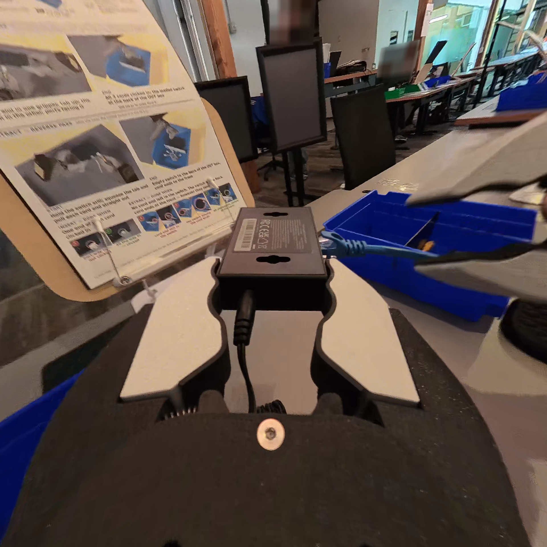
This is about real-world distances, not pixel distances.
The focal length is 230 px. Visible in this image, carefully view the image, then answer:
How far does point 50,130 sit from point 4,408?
0.413 meters

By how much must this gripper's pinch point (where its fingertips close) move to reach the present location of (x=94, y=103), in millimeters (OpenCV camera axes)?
(-243, -223, 168)

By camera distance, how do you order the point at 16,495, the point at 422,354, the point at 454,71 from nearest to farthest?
the point at 422,354
the point at 16,495
the point at 454,71

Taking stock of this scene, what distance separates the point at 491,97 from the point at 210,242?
7.339 m

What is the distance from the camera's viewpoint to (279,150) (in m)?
0.899

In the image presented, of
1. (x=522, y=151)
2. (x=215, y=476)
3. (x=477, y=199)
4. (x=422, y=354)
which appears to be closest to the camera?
(x=215, y=476)

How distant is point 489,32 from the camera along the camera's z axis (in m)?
4.512

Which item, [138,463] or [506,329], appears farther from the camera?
[506,329]

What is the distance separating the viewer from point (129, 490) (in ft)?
0.135

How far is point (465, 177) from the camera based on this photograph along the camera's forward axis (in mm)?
105

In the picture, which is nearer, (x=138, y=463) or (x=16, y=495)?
(x=138, y=463)

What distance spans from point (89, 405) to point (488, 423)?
36.8 centimetres

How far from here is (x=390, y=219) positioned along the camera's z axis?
54.7 cm

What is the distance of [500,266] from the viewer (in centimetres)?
10.3

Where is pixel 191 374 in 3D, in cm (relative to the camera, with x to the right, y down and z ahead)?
(-2.3, 2.9, 6.5)

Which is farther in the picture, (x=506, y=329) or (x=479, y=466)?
(x=506, y=329)

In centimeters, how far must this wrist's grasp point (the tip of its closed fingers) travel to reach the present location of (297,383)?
23.9

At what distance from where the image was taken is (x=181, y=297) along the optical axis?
0.308 feet

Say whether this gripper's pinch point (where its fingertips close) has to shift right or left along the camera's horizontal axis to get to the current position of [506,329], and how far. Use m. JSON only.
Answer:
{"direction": "right", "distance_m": 0.333}

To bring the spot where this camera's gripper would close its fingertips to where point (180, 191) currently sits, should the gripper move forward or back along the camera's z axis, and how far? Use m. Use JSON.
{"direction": "forward", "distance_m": 0.234}

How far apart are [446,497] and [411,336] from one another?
0.045 meters

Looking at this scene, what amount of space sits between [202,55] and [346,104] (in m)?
4.018

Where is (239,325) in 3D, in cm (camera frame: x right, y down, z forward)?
(-1.5, 2.3, 10.1)

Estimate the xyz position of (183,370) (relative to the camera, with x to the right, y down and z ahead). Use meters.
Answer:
(-0.026, 0.028, 0.066)

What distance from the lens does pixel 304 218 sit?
0.153 m

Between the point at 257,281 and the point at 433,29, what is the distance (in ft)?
25.748

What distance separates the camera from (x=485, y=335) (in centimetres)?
33.3
